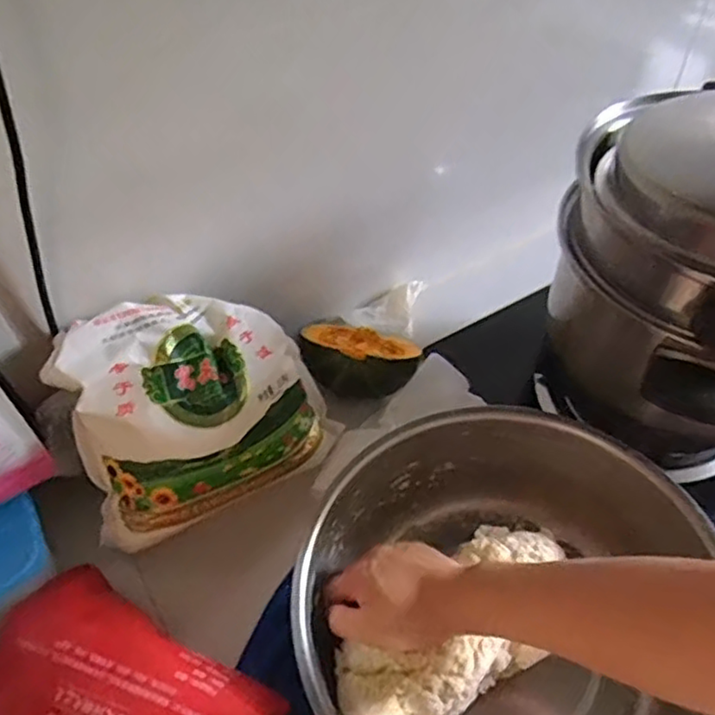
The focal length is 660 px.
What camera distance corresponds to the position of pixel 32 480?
0.537 meters

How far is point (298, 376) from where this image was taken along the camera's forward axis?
1.948ft

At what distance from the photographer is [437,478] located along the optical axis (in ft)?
1.916

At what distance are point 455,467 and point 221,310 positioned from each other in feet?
0.799

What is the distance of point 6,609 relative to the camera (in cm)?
48.5

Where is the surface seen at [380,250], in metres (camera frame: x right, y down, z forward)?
(0.047, -0.220, 1.370)

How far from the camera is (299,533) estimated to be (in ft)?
1.969

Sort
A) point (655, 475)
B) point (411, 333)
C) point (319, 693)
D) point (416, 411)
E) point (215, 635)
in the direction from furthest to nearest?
1. point (411, 333)
2. point (416, 411)
3. point (215, 635)
4. point (655, 475)
5. point (319, 693)

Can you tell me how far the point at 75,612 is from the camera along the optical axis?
476 millimetres

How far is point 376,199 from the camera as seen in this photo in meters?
1.297

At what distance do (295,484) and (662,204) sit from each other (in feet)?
1.259

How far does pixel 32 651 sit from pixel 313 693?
0.202 meters

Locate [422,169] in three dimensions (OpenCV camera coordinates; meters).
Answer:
(0.123, -0.354, 1.252)

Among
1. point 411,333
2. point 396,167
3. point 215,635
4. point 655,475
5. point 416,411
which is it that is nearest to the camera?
point 655,475

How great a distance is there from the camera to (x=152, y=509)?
21.06 inches

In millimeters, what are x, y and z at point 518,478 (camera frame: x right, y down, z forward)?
(140, 106, 578)

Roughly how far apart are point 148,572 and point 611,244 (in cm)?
47.6

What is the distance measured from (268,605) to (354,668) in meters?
0.145

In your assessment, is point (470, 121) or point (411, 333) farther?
point (470, 121)

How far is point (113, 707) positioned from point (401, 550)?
21.7 cm

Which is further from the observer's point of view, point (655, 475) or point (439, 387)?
point (439, 387)

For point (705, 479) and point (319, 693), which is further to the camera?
point (705, 479)

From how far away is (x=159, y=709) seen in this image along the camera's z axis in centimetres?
41.3
